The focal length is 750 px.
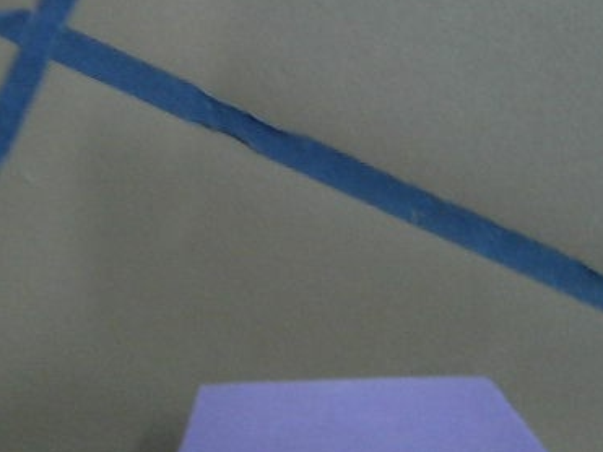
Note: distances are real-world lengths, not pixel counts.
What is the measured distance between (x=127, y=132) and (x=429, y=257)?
0.090 metres

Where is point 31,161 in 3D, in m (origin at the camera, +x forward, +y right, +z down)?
(0.204, -0.074, -0.018)

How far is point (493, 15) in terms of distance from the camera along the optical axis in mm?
205

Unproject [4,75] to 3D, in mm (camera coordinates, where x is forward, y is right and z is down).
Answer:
(202, -82, -41)

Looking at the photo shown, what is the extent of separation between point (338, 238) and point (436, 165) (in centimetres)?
3.4

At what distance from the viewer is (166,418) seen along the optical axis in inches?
8.35

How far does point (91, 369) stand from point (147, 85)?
80 mm

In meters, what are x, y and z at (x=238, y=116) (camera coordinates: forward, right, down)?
(0.205, -0.017, -0.030)

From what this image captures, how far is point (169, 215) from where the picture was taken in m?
0.207

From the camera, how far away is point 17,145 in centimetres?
20.4

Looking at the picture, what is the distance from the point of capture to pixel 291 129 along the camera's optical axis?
8.11 inches

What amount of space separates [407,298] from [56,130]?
0.352 ft

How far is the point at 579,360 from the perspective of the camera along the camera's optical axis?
0.215 meters

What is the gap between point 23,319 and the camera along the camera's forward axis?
208mm

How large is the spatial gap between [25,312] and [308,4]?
11.5 centimetres

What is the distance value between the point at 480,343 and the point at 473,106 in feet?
0.216

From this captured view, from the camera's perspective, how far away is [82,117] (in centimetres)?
20.4

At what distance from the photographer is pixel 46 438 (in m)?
0.211
